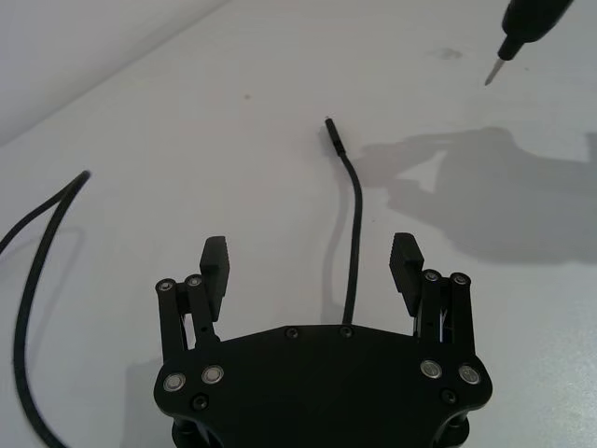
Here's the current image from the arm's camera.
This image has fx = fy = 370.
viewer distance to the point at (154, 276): 26.6 cm
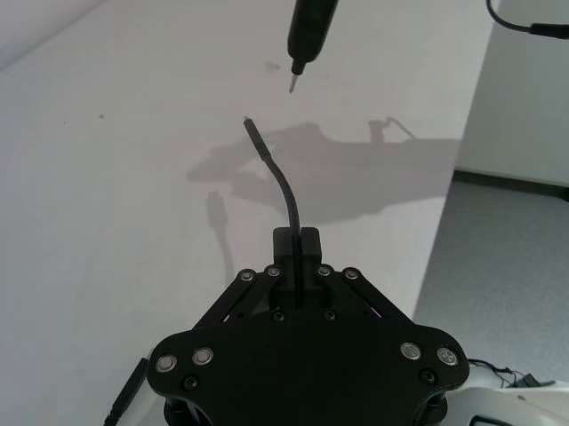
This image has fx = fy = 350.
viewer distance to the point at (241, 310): 12.6 cm
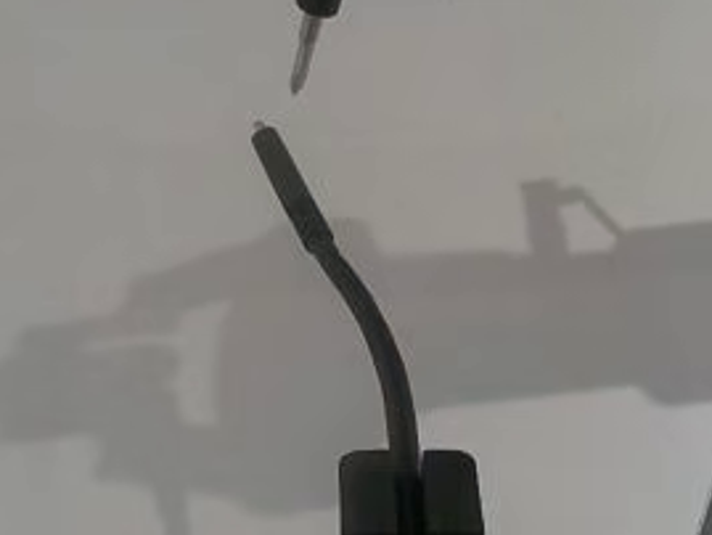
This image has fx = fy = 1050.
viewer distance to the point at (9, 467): 30.7 cm
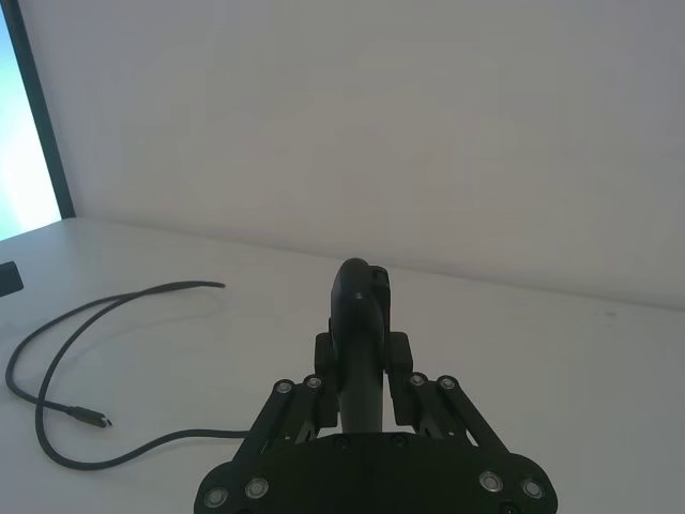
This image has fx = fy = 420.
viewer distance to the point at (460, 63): 52.8 cm
